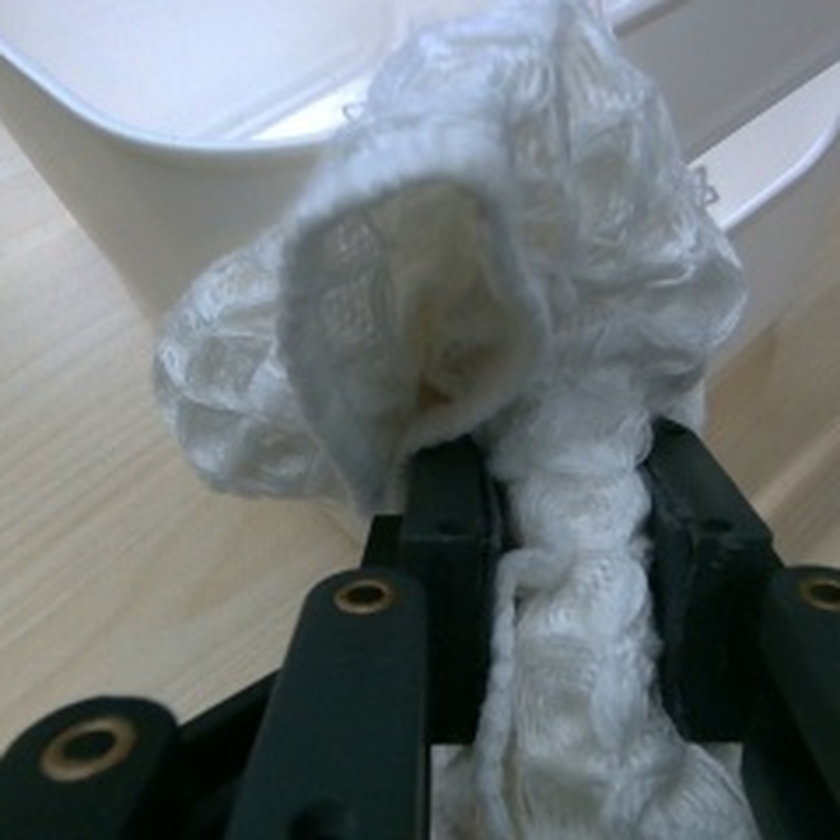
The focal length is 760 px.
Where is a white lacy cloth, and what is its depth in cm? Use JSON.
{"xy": [488, 292], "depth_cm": 8.1}
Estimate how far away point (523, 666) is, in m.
0.079
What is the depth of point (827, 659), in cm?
6.1
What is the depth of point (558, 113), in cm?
8.0
